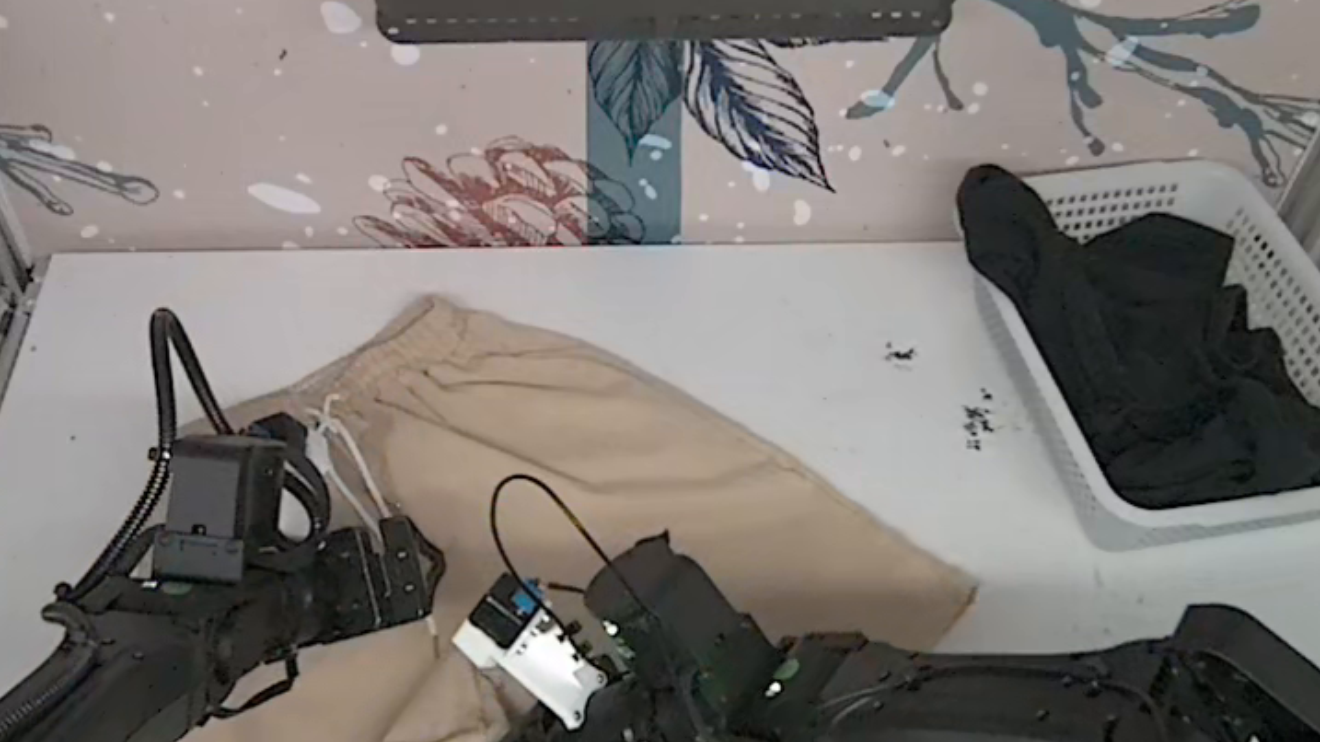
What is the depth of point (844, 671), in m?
0.672
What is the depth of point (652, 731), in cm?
76.1
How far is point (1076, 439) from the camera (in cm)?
97.2
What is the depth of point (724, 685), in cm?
71.1
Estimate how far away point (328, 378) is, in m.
1.129
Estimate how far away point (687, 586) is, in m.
0.709
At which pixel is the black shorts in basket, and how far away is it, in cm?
(1146, 326), 110.0 cm
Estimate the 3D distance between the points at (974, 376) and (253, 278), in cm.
64.7
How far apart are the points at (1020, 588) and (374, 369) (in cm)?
54.0
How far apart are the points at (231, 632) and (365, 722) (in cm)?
27.6
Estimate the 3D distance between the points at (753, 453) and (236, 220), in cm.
52.4
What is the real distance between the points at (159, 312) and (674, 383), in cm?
49.4
